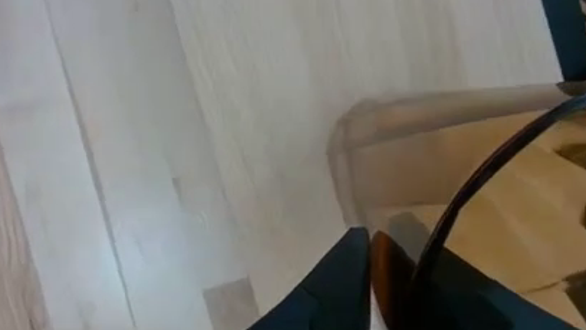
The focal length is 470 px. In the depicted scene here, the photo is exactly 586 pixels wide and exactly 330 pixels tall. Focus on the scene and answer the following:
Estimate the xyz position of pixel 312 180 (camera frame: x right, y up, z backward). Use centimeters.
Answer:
(1.1, -0.8, -23.9)

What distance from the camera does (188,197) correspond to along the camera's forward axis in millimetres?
284

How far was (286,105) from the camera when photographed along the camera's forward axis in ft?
0.788

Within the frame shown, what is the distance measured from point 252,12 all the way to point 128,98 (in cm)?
9.6

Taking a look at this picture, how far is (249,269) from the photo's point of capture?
284 millimetres

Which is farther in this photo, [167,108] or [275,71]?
[167,108]

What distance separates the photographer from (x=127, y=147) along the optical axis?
0.284m

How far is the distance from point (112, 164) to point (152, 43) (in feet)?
0.248

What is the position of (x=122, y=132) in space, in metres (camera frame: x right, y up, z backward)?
(-0.100, 0.019, -0.285)

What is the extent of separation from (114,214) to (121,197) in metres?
0.011

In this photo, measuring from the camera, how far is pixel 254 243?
0.238 meters

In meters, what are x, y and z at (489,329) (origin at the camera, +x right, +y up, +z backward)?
(0.026, -0.021, -0.058)

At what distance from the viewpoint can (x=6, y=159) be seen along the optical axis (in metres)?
0.283

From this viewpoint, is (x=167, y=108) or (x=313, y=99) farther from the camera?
(x=167, y=108)

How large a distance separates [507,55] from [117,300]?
26.3cm

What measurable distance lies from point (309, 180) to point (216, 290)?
3.82 inches

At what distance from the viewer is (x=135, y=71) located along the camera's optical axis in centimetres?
28.6

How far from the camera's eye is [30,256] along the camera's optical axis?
0.924ft

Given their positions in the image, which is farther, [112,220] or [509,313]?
[112,220]

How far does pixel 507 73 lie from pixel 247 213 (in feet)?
0.517

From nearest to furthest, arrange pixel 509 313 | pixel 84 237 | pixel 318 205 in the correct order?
pixel 509 313, pixel 318 205, pixel 84 237

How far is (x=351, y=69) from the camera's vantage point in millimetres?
241

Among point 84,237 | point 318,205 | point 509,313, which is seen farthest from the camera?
point 84,237
